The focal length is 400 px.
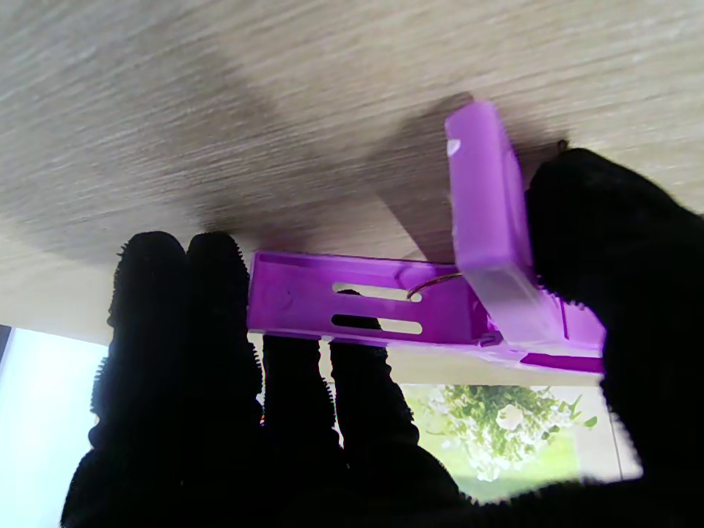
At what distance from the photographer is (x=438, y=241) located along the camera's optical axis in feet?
0.414

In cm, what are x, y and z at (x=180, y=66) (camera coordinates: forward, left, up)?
(6.5, 2.8, 3.3)

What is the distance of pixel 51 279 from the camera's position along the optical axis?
0.181 metres

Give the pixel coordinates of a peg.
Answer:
(417, 308)

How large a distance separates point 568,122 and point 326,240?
0.074 metres

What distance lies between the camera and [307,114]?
0.075 m

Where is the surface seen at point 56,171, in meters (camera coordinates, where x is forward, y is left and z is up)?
(0.096, 0.074, 0.023)

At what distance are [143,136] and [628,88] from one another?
3.55 inches

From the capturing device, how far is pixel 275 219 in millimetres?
116

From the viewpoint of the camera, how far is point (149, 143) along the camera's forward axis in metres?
0.084

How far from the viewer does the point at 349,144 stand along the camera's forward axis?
8.3 centimetres

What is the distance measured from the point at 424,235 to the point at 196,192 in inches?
2.61

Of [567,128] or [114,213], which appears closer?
[567,128]

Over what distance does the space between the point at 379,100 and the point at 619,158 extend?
0.052 metres

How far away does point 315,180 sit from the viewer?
0.314 ft

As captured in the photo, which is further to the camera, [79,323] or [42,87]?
[79,323]

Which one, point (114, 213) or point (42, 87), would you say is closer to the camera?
point (42, 87)

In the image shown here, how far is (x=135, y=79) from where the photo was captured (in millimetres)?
68
